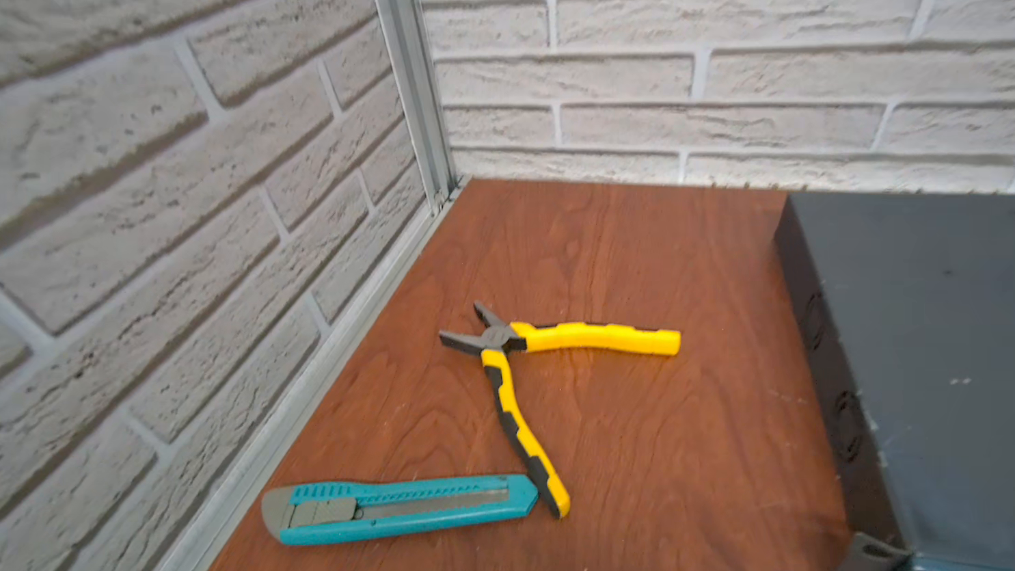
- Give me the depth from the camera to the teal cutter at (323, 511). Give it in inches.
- 10 inches
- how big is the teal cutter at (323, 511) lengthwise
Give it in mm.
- 157 millimetres
